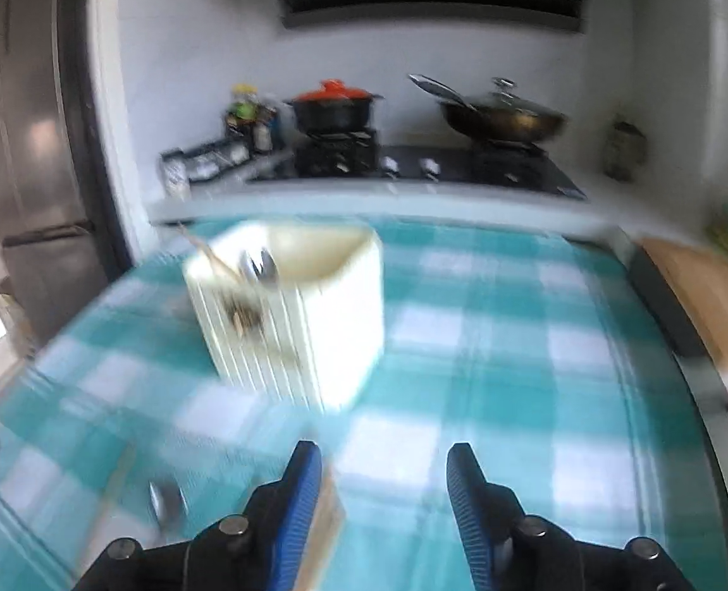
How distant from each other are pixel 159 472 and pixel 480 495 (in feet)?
1.025

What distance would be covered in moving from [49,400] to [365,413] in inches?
16.09

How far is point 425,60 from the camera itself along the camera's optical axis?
3.383ft

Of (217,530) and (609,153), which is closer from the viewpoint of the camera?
(217,530)

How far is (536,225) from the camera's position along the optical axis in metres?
0.649

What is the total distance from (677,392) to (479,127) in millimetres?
668

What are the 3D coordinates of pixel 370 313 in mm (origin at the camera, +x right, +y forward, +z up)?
(7, 367, -17)

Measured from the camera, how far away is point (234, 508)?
0.844ft

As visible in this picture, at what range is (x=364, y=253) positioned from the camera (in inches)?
13.07

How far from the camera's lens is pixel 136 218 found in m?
0.819

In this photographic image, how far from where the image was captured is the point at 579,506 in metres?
0.233

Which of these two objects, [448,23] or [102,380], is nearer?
[102,380]

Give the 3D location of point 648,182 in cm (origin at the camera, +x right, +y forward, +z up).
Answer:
(74.5, 80.4, 33.3)

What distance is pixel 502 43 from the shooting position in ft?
3.075

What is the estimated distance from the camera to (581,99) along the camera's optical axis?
94.5 cm

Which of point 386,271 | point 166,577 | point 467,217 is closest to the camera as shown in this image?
point 166,577

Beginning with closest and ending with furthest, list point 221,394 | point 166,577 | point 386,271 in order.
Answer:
point 166,577, point 221,394, point 386,271

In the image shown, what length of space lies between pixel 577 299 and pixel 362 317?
1.053 feet

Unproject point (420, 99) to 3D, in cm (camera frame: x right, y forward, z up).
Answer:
(16.8, 109.9, 61.8)

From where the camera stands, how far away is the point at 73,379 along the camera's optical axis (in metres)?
0.396

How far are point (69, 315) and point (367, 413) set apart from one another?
1.302 metres

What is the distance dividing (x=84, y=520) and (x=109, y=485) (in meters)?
0.045
